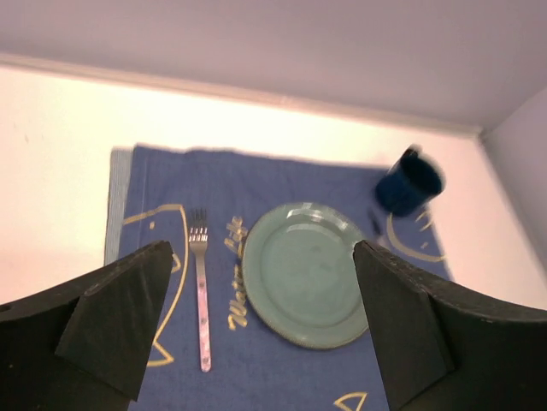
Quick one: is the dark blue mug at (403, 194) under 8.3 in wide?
Yes.

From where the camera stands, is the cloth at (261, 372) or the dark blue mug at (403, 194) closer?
It looks like the cloth is nearer.

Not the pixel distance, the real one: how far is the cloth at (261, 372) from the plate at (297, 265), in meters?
My estimate is 0.154 m.

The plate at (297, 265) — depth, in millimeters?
It's roughly 495 mm from the lens.

